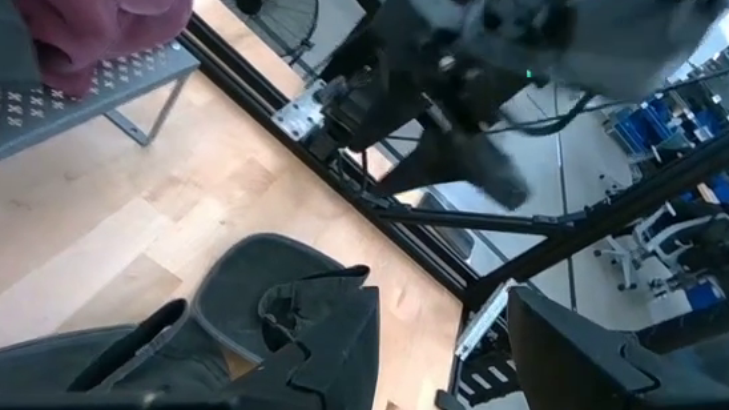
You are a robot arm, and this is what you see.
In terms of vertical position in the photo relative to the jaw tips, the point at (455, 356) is further down.
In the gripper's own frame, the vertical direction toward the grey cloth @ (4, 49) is up.
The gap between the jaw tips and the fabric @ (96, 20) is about 31 cm.
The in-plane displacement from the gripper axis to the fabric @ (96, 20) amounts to 21 cm left and 9 cm up.
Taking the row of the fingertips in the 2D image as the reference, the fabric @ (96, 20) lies above it.
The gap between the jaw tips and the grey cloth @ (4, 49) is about 29 cm.
